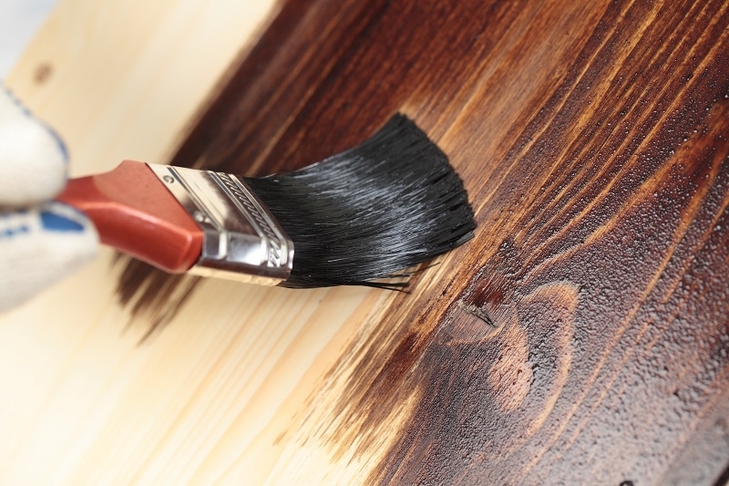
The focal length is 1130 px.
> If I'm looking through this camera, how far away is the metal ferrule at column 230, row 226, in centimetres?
I'd say 36.7 cm.
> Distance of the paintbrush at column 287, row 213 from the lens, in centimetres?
39.0 cm or so.
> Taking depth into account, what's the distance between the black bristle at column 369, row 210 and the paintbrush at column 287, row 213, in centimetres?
Best guess: 2.8 cm.
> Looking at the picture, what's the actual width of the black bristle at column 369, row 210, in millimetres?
Around 49 mm across.
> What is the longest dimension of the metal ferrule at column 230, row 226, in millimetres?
I'd put the metal ferrule at column 230, row 226 at 56 mm.
